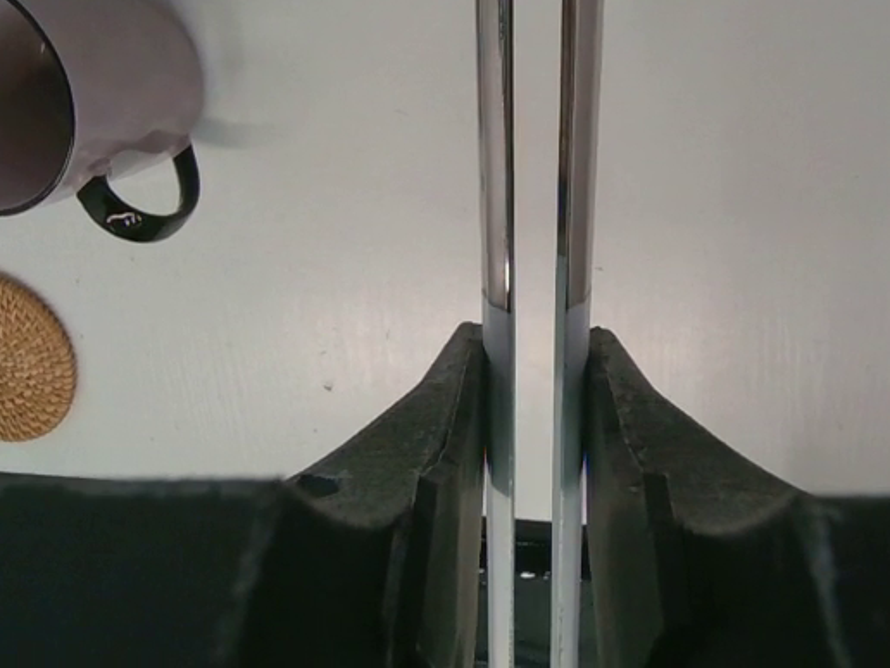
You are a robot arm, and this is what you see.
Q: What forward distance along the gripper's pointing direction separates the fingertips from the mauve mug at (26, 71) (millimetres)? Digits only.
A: 190
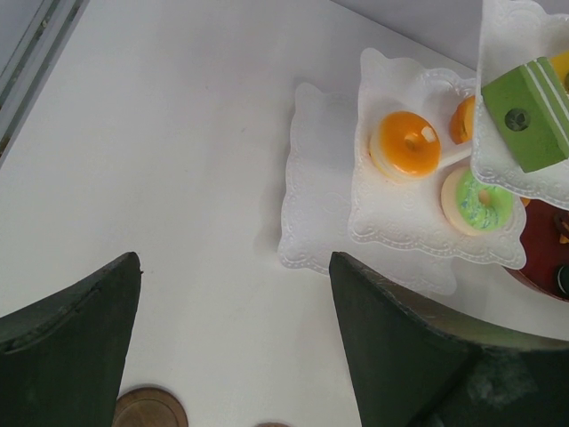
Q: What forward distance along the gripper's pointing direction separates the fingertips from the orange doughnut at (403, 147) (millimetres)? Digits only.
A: 187
